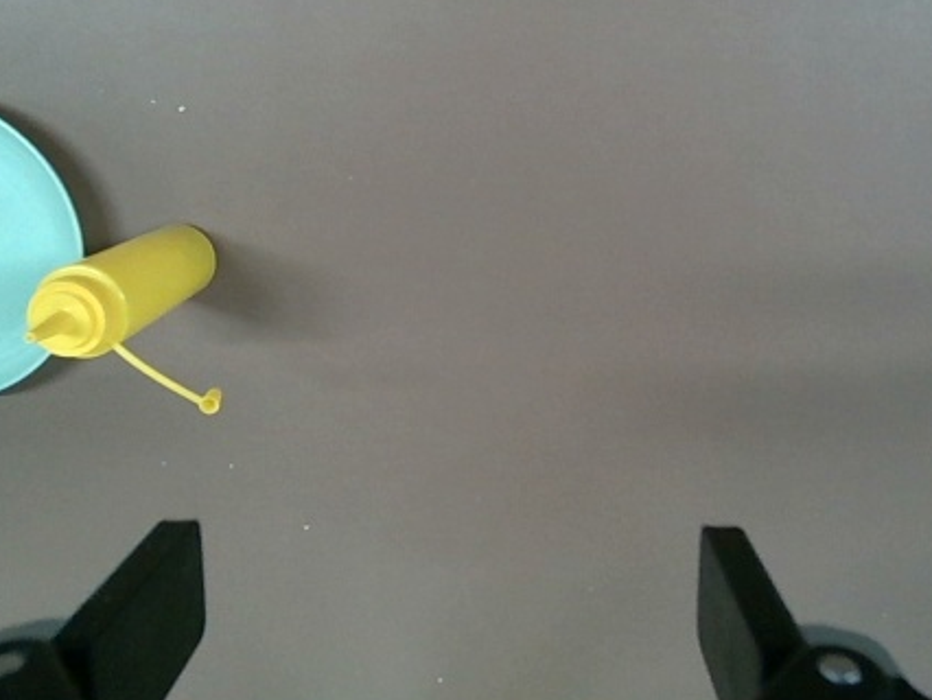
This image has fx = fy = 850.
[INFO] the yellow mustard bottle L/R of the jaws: left
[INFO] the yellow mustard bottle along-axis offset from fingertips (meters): 0.245
